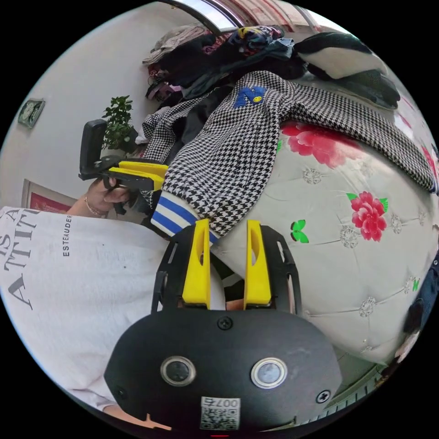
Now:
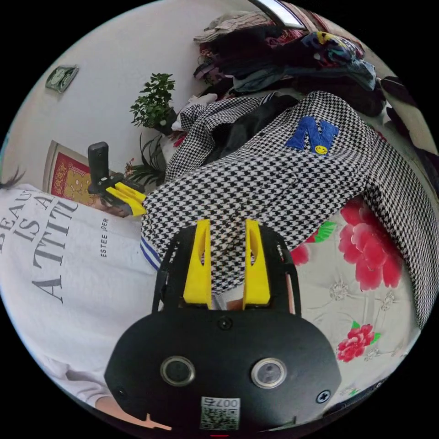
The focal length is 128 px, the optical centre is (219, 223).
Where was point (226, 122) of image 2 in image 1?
[181, 116]
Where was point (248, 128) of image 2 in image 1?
[200, 114]
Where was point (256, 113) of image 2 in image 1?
[203, 102]
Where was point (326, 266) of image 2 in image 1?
[300, 169]
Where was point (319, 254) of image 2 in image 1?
[288, 164]
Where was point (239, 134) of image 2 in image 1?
[194, 119]
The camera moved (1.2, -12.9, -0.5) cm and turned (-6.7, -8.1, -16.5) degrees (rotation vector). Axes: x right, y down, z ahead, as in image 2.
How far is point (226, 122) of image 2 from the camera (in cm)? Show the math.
Same point in image 1: (181, 116)
Lens distortion: too large to triangulate
Depth: about 31.5 cm
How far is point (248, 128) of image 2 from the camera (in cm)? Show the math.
Same point in image 1: (200, 114)
Lens distortion: too large to triangulate
Depth: about 28.1 cm
